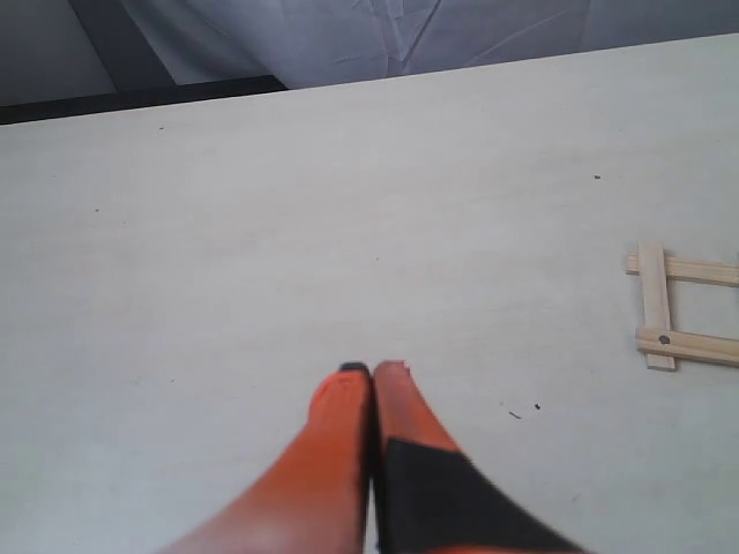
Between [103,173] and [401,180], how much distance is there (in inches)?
12.56

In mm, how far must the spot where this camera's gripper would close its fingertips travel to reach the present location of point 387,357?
334

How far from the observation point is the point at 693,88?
0.605 m

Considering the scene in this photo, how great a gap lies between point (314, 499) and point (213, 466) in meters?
0.378

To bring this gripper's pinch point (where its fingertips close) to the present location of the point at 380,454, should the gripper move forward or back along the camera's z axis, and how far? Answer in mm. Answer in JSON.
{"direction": "back", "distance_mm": 25}

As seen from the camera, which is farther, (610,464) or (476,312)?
(476,312)

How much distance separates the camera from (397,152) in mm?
589

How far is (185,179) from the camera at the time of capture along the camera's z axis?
1.947 feet

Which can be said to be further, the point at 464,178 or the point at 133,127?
the point at 133,127

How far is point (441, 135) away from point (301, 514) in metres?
0.560

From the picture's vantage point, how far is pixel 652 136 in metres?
0.567

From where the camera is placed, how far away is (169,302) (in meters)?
0.501

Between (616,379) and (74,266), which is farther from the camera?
(74,266)

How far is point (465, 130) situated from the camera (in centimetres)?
59.9

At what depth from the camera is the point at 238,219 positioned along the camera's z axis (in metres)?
0.553

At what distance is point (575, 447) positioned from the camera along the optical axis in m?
0.395

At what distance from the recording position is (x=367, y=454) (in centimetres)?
9.6

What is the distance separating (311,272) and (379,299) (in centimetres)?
6.8

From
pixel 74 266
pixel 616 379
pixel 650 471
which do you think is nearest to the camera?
pixel 650 471

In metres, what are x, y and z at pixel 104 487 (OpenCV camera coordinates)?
(-0.187, 0.168, 0.409)

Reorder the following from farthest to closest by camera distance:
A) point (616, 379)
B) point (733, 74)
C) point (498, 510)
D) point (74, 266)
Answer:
point (733, 74) → point (74, 266) → point (616, 379) → point (498, 510)

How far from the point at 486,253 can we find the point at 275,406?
0.725 feet

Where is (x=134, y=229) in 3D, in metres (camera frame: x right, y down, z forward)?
(-0.228, -0.022, 0.558)

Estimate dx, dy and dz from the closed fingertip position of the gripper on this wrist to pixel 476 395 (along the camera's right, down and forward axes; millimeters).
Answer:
(79, 75, 304)

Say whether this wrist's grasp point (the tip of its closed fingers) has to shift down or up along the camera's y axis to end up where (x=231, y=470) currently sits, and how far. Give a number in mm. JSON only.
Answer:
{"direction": "down", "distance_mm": 124}

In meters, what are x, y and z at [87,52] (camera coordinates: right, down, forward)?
(-0.498, -0.353, 1.018)

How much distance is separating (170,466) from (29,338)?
185mm
